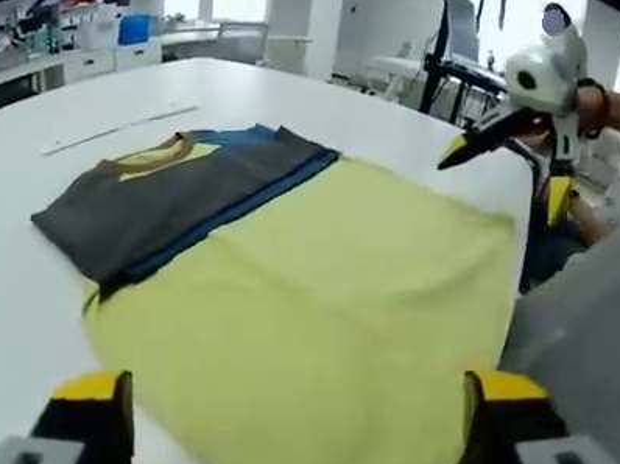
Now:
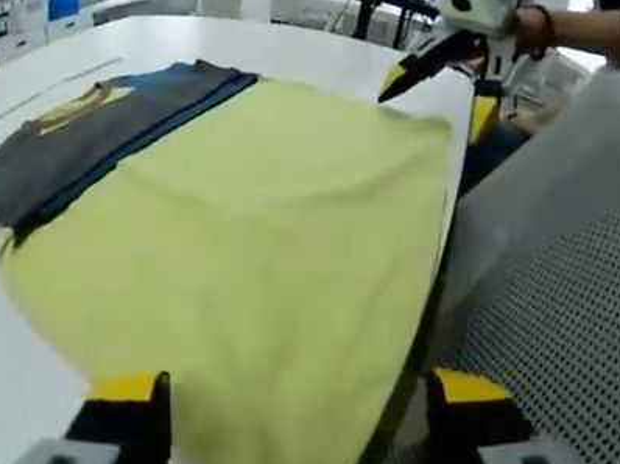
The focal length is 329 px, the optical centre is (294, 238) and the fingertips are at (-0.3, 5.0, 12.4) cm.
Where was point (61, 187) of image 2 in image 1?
[152, 250]
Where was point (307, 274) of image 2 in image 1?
[389, 373]
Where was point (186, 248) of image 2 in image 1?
[281, 337]
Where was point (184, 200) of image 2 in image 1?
[274, 283]
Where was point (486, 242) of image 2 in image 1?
[541, 337]
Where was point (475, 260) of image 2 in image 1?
[529, 353]
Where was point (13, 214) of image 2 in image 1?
[97, 266]
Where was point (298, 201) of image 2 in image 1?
[382, 297]
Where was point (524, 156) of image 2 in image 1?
[581, 268]
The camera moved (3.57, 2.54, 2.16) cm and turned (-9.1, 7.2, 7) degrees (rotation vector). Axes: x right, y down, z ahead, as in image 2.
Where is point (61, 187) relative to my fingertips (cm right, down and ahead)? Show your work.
Match in image 1: (152, 250)
Lens distortion: too large to triangulate
Depth ≈ 20.4 cm
Right of the camera ≈ -17.9 cm
Down from the camera ≈ -3.9 cm
Offset = (right, down, depth) - fingertips = (-17.9, -3.9, 20.4) - (-0.3, 5.0, 12.4) = (-17.6, -8.9, 8.0) cm
Between the fingers? no
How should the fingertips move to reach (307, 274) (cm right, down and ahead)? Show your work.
Match in image 1: (389, 373)
Lens distortion: too large to triangulate
Depth ≈ 17.9 cm
Right of the camera = (x - centre x) · depth / focal length = (307 - 294) · 17.9 / 329 = 0.7 cm
Down from the camera = (y - centre y) · depth / focal length = (274 - 238) · 17.9 / 329 = 2.0 cm
Offset = (right, down, depth) - fingertips = (0.7, 2.0, 17.9) - (-0.3, 5.0, 12.4) = (1.0, -3.0, 5.5) cm
Between the fingers? no
